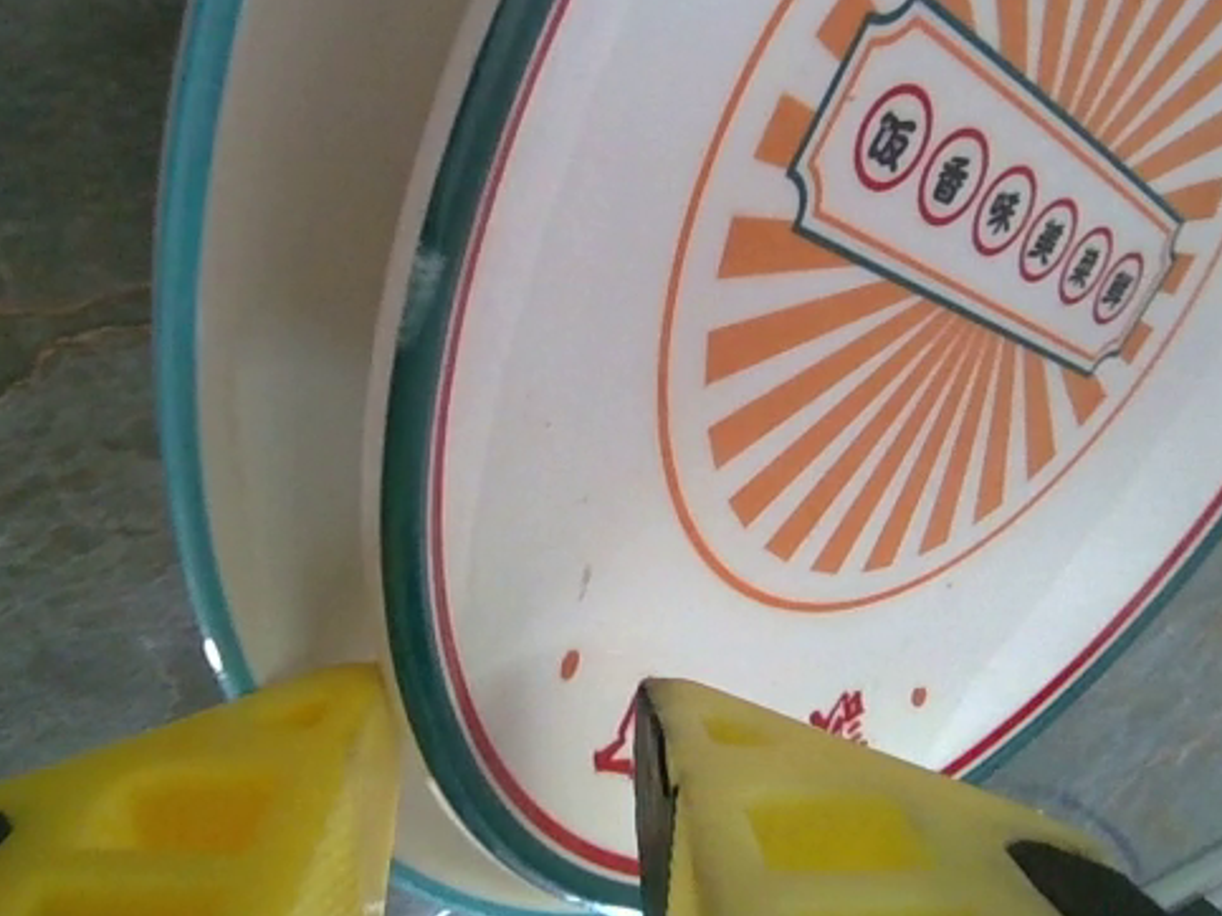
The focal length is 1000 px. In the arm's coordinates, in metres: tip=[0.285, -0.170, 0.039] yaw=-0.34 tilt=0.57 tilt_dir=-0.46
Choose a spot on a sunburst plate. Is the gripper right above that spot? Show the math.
Sunburst plate: at (922, 213)
Going straight down, the gripper lands at: (503, 718)
Offset right in the image ≈ 0.061 m
Offset up in the image ≈ 0.035 m
Image right, in the arm's axes = (cos(yaw), sin(yaw)) = (cos(-0.34), sin(-0.34)) = (0.943, -0.333)
Image up, in the arm's axes = (-sin(yaw), cos(yaw)) = (0.333, 0.943)
Move = offset right × image right + offset up × image up = 0.061 × (0.943, -0.333) + 0.035 × (0.333, 0.943) = (0.069, 0.013) m
Goal = tip + move = (0.285, -0.170) + (0.069, 0.013) = (0.354, -0.157) m
Length of the move = √(0.069² + 0.013²) = 0.070 m
Lined up (within 0.02 m)? 0.070 ≥ 0.02, so no
